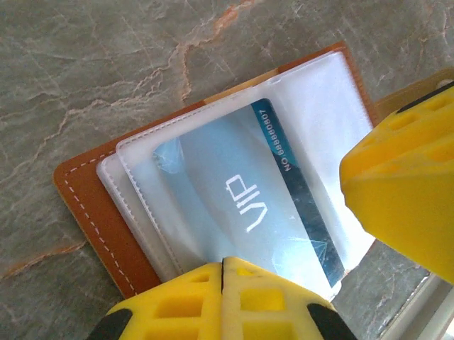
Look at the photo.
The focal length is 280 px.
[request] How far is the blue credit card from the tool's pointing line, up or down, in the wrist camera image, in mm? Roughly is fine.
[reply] up by 26
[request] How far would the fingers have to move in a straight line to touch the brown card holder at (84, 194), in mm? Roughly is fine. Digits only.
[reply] 52
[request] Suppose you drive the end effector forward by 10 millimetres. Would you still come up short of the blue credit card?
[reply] Yes
